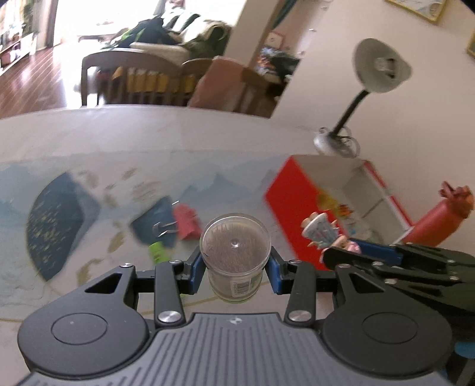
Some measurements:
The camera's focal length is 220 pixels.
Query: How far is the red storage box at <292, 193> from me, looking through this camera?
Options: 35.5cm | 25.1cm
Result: 35.5cm
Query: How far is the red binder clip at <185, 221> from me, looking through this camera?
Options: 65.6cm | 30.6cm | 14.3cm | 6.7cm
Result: 30.6cm
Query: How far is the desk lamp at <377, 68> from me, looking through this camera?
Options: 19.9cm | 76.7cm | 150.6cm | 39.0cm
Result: 39.0cm
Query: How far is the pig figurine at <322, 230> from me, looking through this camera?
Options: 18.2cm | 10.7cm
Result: 18.2cm
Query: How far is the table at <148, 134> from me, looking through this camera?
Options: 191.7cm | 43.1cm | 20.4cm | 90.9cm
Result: 43.1cm
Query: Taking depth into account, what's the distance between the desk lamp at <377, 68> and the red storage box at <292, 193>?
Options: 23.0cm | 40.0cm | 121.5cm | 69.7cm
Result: 40.0cm
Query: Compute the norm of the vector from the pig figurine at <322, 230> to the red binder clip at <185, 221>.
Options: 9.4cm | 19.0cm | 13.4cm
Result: 19.0cm
